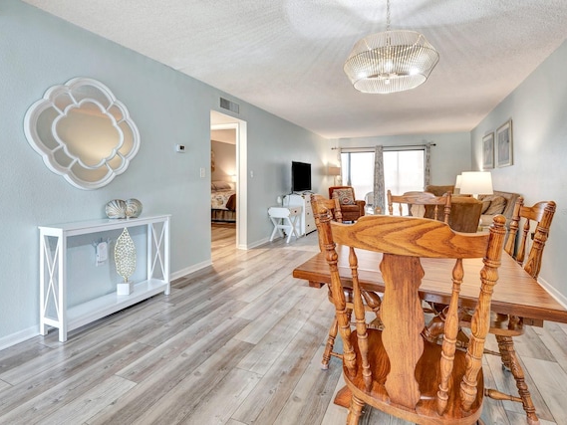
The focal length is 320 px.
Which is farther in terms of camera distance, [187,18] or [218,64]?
[218,64]

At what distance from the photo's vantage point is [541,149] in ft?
10.7

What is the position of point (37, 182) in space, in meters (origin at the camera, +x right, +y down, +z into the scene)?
(-1.69, -0.20, 2.17)

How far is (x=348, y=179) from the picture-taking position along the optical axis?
29.2 ft

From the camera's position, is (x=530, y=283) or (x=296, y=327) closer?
(x=530, y=283)

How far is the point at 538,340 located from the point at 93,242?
10.7 ft

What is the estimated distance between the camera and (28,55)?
2100mm

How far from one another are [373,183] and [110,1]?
7338 mm

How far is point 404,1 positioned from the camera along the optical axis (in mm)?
2069

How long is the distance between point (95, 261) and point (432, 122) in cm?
621

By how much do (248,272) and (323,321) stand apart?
1.48 meters

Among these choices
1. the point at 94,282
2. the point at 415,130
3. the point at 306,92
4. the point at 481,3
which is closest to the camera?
the point at 481,3

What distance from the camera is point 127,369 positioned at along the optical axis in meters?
1.77

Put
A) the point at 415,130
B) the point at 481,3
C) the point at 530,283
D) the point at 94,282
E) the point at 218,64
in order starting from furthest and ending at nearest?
the point at 415,130 > the point at 218,64 > the point at 94,282 > the point at 481,3 > the point at 530,283

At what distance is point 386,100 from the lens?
15.1 ft

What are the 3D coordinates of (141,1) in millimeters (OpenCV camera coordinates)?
(-927, -1383, 2077)

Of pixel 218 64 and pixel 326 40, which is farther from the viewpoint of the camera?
pixel 218 64

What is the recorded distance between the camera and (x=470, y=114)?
5.57 metres

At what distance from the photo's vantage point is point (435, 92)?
4200 millimetres

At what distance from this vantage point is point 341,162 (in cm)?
878

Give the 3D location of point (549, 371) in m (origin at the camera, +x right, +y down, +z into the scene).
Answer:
(1.44, 0.86, 1.74)

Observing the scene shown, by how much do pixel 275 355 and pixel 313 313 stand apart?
2.26ft

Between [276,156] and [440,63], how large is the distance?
3.08 m
